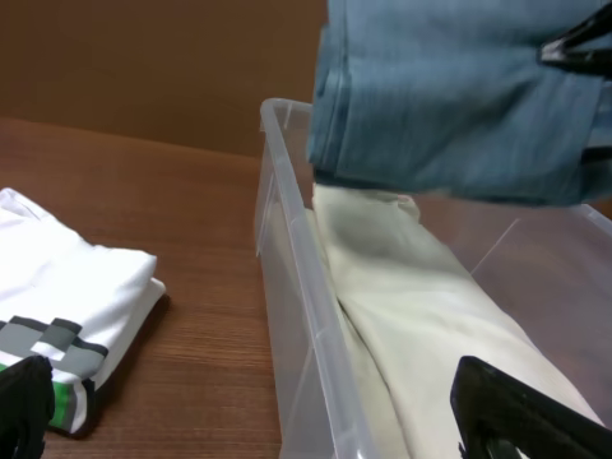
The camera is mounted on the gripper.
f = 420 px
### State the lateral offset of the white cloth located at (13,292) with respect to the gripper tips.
The sideways correction needed to align the end effector with the white cloth located at (13,292) is 158 millimetres left.

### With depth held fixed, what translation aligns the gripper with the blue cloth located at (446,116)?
Pointing the fingers straight at the blue cloth located at (446,116) calls for a shift of 133 millimetres right and 17 millimetres up.

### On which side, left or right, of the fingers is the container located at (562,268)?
Relative to my fingers, the container is on my right.

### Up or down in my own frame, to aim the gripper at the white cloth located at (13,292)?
In the gripper's frame, pointing straight at the white cloth located at (13,292) requires the gripper to move down.

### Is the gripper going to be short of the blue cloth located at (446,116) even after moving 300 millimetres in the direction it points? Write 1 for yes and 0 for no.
0

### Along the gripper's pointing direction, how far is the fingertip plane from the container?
Moving straight along its axis, the tool tip reaches the level of the container after 228 millimetres.

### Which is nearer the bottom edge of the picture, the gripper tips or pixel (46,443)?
Pixel (46,443) is nearer the bottom of the picture than the gripper tips.

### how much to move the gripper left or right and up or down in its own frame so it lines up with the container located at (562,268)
Aligning the claw with the container located at (562,268) in the gripper's own frame takes 259 millimetres right and 110 millimetres down.

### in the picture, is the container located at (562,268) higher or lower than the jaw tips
The container located at (562,268) is higher in the picture.

